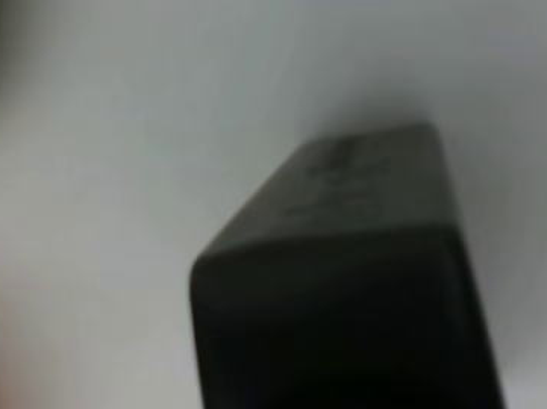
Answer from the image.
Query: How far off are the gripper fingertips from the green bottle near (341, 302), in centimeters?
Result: approximately 2.2 cm
